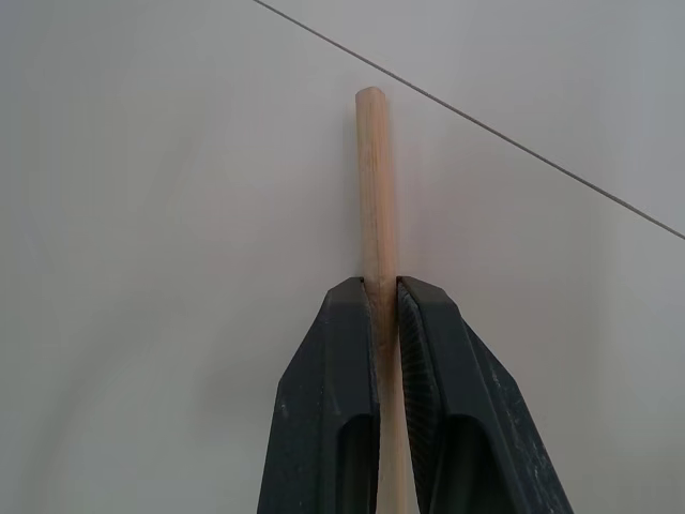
wooden chopsticks position in the image = (374, 182)
sensor-to-point (361, 146) distance = 10.0 cm
depth reading for point (333, 41) = 12.9 cm
